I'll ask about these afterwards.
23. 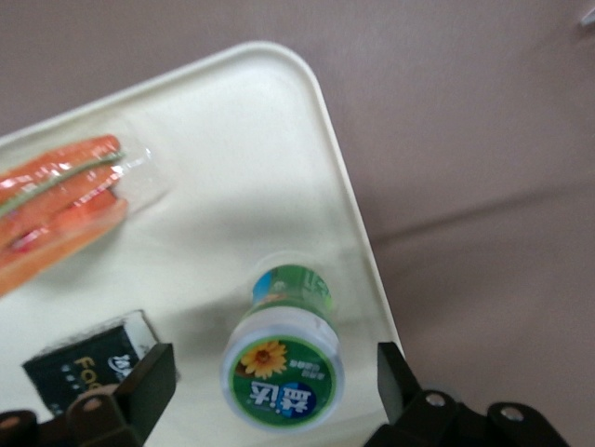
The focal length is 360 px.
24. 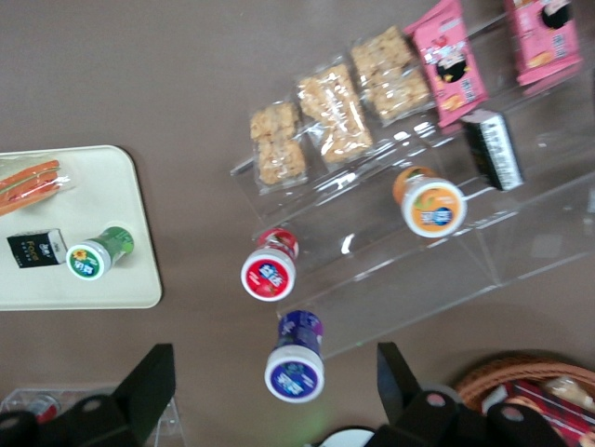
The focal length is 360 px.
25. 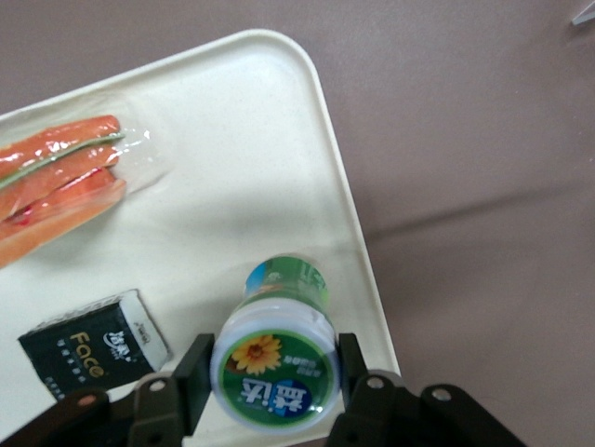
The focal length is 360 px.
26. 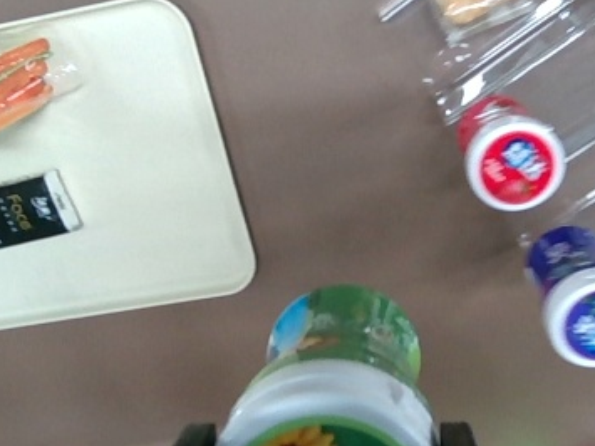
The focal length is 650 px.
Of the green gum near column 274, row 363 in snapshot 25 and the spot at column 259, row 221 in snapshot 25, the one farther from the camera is the spot at column 259, row 221 in snapshot 25.
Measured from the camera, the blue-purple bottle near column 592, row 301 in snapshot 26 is thirty-two centimetres away.
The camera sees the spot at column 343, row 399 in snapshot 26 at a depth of fourteen centimetres.
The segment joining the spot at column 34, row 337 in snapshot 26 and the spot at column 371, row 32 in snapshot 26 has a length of forty-four centimetres.
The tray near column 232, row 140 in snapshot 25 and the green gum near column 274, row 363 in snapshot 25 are thirteen centimetres apart.
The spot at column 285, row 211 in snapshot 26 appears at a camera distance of fifty-eight centimetres.
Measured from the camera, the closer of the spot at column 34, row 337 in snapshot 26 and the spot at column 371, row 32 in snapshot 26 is the spot at column 371, row 32 in snapshot 26.
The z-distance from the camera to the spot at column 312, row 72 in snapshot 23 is twenty centimetres.
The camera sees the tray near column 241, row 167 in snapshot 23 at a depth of twenty-one centimetres.
